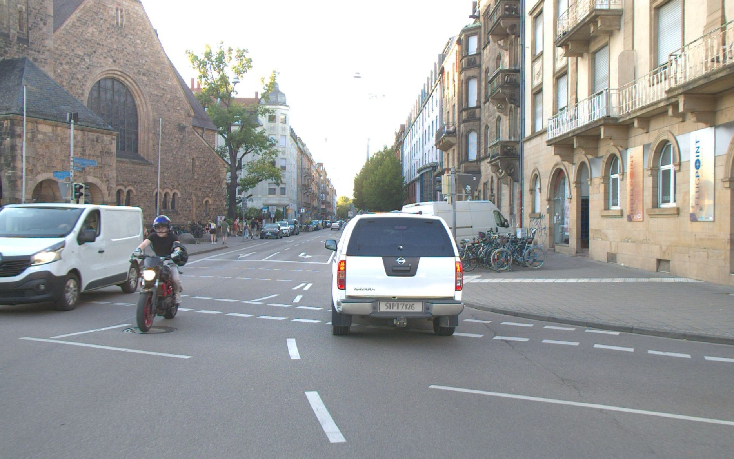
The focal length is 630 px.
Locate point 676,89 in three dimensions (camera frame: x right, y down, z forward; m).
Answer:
(7.59, -3.26, 15.44)

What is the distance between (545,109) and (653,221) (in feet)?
38.7

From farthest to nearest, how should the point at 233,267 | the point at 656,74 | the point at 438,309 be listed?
the point at 233,267 > the point at 656,74 > the point at 438,309

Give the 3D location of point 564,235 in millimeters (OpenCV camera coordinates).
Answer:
(9004, 264, 28793)

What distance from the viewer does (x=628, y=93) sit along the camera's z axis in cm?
1970

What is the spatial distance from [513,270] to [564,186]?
10.3 meters

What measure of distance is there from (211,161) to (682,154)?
50.7 meters

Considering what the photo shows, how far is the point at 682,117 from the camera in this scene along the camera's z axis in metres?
16.8

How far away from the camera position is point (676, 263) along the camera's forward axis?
1734 centimetres

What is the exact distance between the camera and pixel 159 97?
176 feet

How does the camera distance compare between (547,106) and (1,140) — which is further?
(1,140)

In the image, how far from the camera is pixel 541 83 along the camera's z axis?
29.9 meters

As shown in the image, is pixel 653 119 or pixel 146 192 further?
pixel 146 192

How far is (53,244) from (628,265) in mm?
16005

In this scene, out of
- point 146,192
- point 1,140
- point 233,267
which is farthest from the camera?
point 146,192

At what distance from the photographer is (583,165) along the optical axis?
25.0 m

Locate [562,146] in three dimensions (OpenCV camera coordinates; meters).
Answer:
(7.87, -3.18, 25.36)

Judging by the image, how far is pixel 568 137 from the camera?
24.0 meters

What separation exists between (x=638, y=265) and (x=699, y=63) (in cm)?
681

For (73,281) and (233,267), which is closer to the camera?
(73,281)

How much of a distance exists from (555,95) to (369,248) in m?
22.1

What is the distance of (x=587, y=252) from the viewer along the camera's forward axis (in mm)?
23926

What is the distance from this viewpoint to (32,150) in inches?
1358
